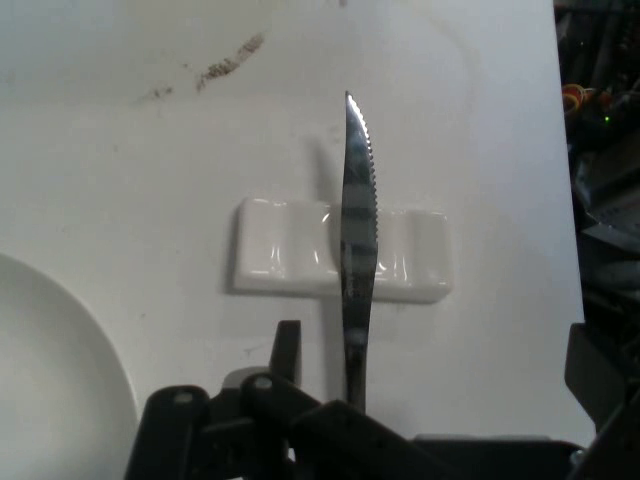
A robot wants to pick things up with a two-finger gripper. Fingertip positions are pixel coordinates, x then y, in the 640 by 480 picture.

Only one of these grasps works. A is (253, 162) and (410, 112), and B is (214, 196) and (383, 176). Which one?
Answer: B

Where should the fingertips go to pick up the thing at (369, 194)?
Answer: [[273, 312], [401, 190]]

